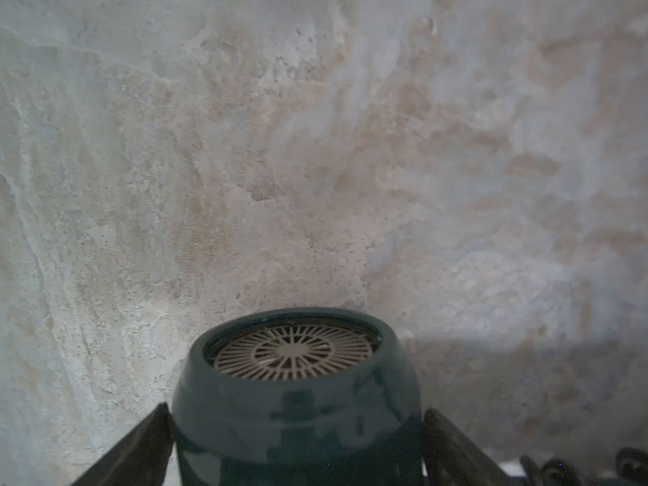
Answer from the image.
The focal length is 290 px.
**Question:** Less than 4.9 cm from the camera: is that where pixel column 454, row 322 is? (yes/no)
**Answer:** no

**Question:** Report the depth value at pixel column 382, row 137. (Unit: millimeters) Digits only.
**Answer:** 118

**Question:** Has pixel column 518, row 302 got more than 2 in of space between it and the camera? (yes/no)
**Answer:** yes

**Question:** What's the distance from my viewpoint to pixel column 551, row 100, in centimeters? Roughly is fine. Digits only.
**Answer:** 11

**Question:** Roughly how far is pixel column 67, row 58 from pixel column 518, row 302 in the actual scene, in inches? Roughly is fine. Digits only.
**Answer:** 8

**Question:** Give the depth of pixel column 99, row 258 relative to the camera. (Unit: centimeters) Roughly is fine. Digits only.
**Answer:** 13

